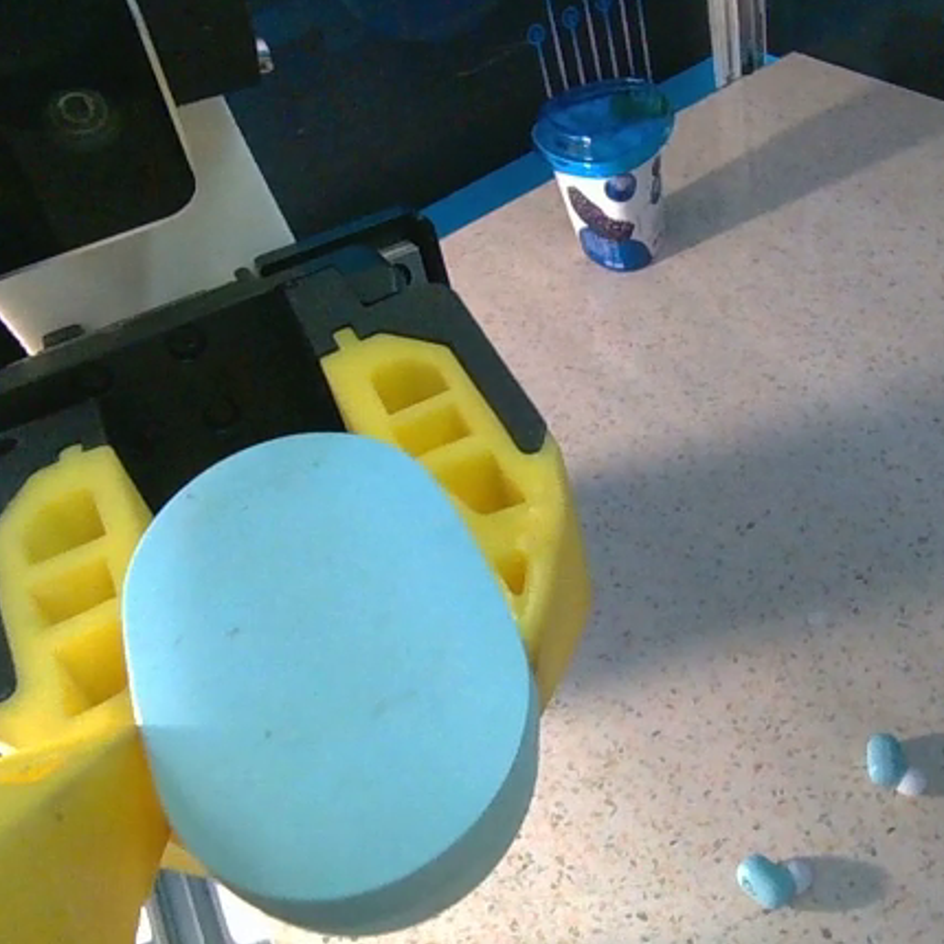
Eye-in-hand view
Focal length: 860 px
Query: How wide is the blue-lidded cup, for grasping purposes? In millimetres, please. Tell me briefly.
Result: About 78 millimetres, judging by the image.
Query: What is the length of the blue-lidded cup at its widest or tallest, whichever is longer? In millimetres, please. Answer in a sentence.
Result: It measures roughly 122 millimetres.
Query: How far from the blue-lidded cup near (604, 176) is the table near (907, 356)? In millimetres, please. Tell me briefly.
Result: About 223 millimetres, straight-line.
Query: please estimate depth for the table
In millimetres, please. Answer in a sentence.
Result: I'd say 516 millimetres.
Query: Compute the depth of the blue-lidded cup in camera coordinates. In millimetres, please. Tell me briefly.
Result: 562 millimetres from the camera.
